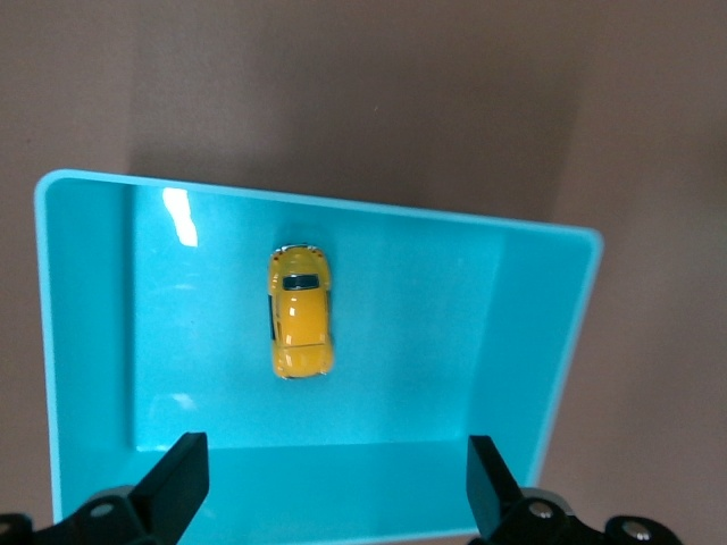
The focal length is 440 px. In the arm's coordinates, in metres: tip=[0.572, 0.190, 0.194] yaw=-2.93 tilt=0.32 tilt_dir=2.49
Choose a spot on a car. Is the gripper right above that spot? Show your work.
Car: at (301, 312)
Going straight down, the gripper lands at: (304, 295)
Error right in the picture ≈ -0.003 m
Error up in the picture ≈ -0.013 m
Picture right, in the arm's axes = (cos(yaw), sin(yaw)) = (cos(-2.93), sin(-2.93)) = (-0.978, -0.210)
Picture up, in the arm's axes = (-sin(yaw), cos(yaw)) = (0.210, -0.978)
Move = error right × picture right + error up × picture up = -0.003 × (-0.978, -0.210) + (-0.013) × (0.210, -0.978) = (0.000, 0.013) m
New position = tip + move = (0.572, 0.190) + (0.000, 0.013) = (0.572, 0.203) m
Length of the move = √(0.000² + 0.013²) = 0.013 m
Lined up (within 0.02 m)? 0.013 < 0.02, so yes
